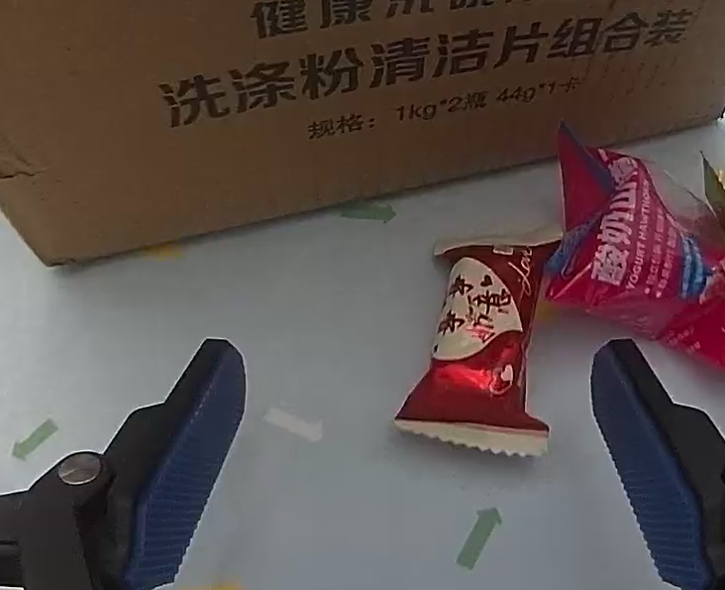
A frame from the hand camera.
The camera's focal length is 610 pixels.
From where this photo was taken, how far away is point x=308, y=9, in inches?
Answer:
4.2
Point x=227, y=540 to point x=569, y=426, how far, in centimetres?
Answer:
8.6
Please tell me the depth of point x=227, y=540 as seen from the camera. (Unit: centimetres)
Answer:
13.2
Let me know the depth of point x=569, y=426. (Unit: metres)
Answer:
0.143
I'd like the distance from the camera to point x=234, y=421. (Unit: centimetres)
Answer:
11.6
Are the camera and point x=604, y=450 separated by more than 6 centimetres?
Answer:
Yep.
